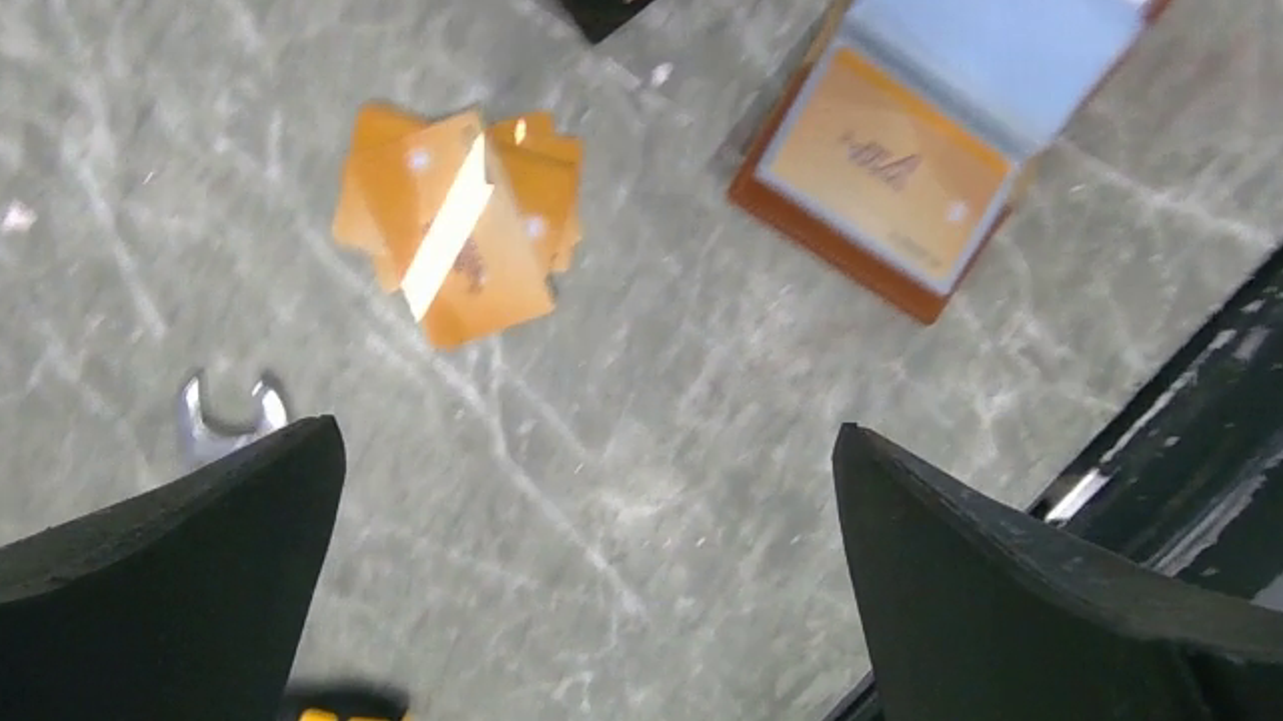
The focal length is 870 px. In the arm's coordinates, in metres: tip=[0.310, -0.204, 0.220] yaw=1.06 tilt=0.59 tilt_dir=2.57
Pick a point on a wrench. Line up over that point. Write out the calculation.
Wrench: at (207, 437)
Going straight down, the gripper lands at: (586, 228)
Error right in the picture ≈ -0.163 m
Error up in the picture ≈ -0.090 m
Picture right, in the arm's axes = (cos(yaw), sin(yaw)) = (cos(1.06), sin(1.06)) = (0.489, 0.872)
Picture up, in the arm's axes = (-sin(yaw), cos(yaw)) = (-0.872, 0.489)
Move = error right × picture right + error up × picture up = -0.163 × (0.489, 0.872) + (-0.090) × (-0.872, 0.489) = (-0.001, -0.186) m
Target = tip + move = (0.310, -0.204) + (-0.001, -0.186) = (0.309, -0.390) m
Distance to move = √((-0.001)² + (-0.186)²) = 0.186 m
Lined up already (within 0.02 m)? 0.186 ≥ 0.02, so no
